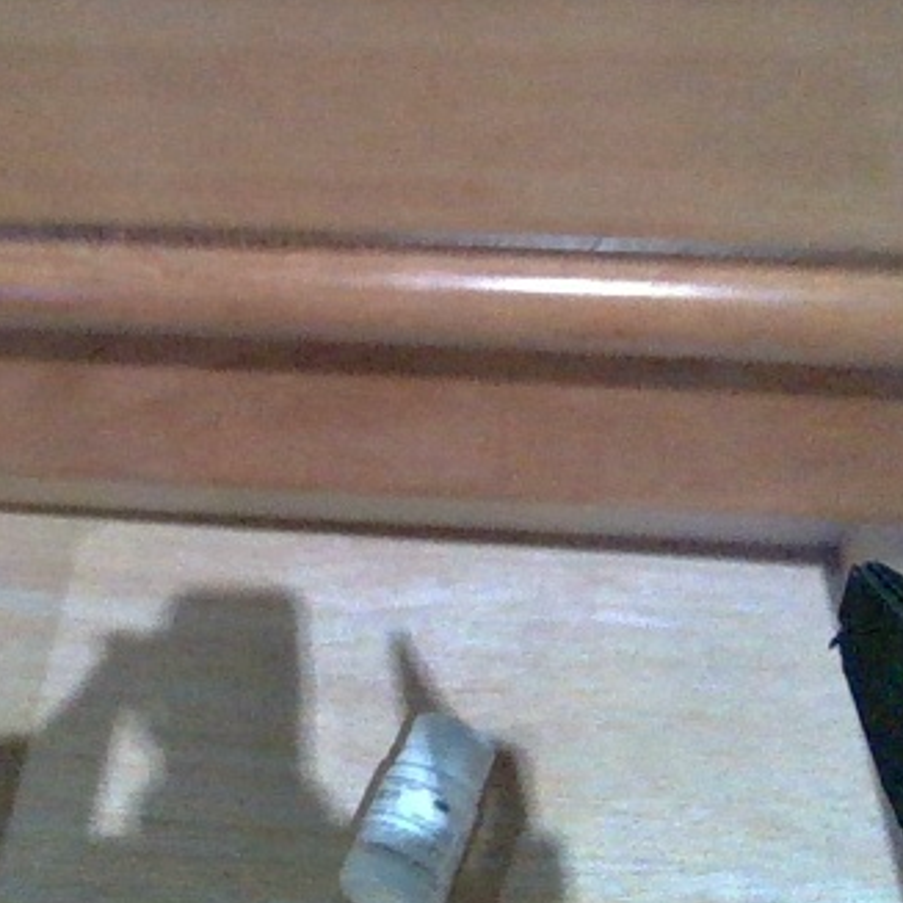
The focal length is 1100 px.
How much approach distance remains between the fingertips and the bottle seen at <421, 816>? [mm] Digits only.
130
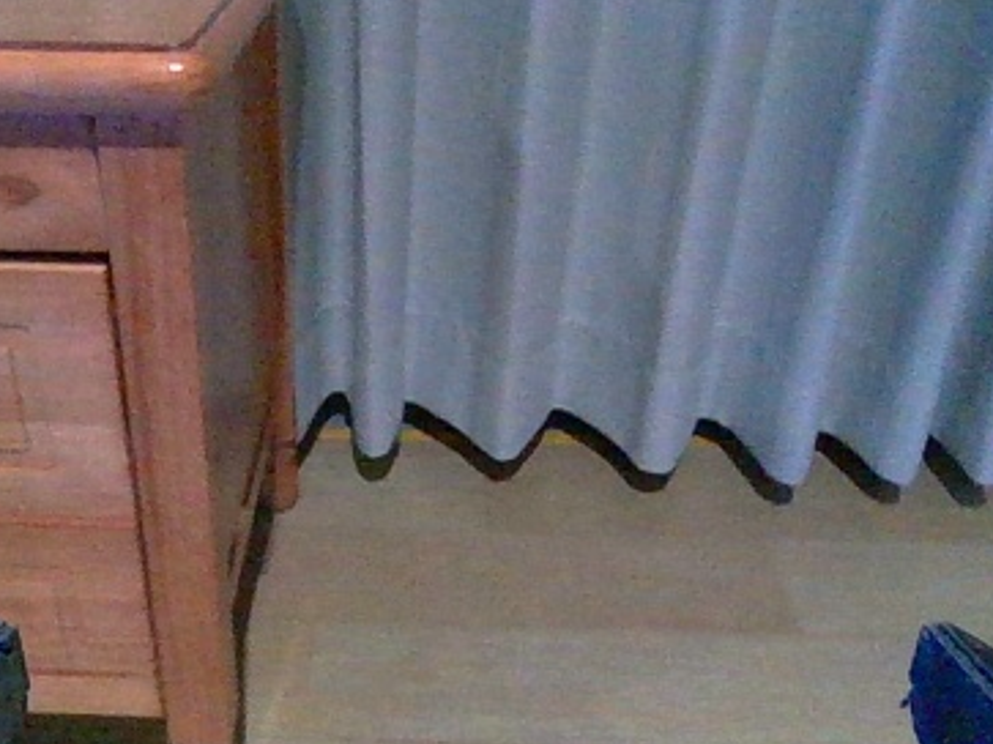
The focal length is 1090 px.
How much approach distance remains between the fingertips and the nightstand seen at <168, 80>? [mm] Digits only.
378
